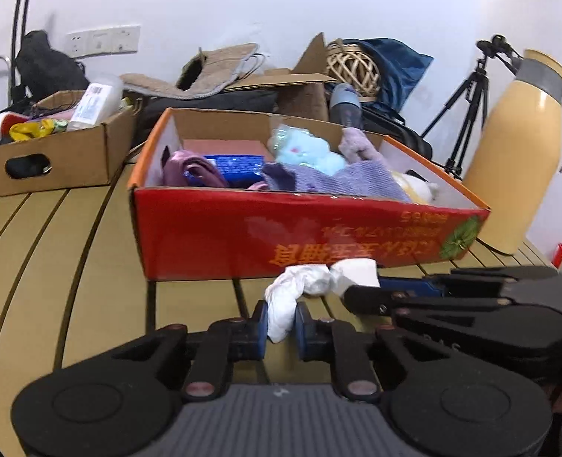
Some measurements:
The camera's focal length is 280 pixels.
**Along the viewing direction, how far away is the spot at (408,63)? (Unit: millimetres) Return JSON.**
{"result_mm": 711}

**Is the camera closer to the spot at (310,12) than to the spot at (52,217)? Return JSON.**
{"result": false}

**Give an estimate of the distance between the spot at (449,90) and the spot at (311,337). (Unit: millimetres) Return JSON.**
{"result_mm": 1396}

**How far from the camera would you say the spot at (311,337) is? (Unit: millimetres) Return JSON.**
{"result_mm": 97}

